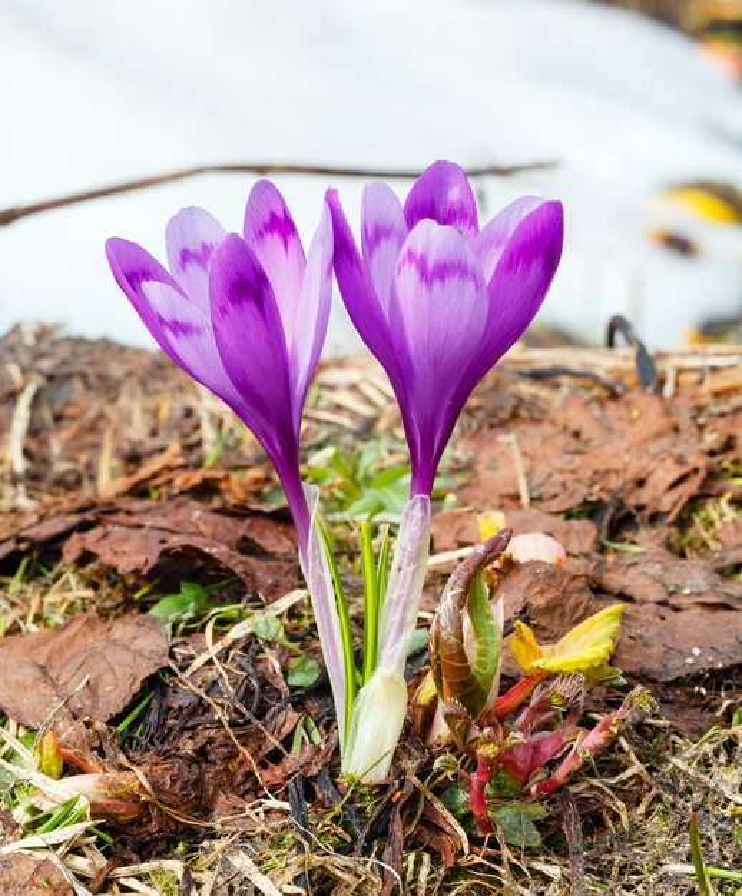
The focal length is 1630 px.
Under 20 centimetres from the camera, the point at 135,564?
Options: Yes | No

No

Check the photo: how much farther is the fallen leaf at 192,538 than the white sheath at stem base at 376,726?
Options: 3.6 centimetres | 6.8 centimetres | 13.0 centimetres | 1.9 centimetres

6.8 centimetres

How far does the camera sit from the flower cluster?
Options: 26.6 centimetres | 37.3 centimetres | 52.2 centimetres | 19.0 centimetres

26.6 centimetres

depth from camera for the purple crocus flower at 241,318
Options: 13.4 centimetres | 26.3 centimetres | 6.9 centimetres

26.3 centimetres

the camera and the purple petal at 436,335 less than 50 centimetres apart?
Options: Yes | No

Yes

